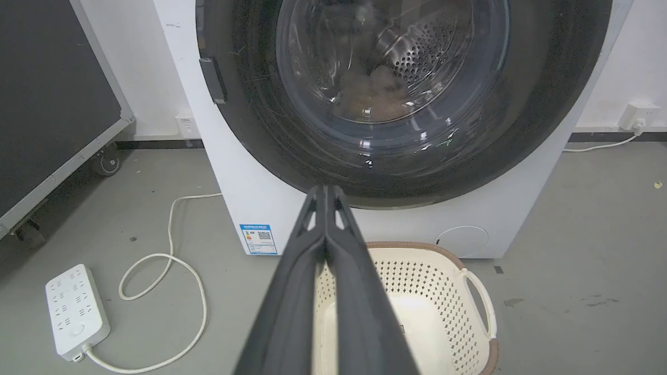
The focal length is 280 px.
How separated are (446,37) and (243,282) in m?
0.64

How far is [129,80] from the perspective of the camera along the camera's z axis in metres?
0.98

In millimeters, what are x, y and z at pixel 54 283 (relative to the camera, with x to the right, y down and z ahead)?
(-698, 240, 650)

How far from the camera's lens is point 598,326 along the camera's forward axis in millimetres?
538

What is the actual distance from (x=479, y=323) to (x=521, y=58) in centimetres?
38.3

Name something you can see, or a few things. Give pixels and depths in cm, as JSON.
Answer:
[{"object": "black wheeled case", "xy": [33, 94], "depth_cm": 69.3}]

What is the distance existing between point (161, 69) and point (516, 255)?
1.25m

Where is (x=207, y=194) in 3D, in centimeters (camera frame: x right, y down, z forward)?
(-42.2, 2.5, 91.1)

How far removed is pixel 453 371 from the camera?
18.68 inches

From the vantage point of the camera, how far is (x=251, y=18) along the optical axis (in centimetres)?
33.5

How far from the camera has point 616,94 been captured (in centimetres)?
89.7

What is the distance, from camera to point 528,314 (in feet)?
1.87

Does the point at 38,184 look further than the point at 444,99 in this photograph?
Yes

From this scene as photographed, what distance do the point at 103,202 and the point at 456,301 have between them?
3.656 ft

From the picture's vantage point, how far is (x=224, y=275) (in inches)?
26.54

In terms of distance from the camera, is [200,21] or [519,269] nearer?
[200,21]

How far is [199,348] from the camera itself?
55.0cm

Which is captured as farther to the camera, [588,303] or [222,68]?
[588,303]
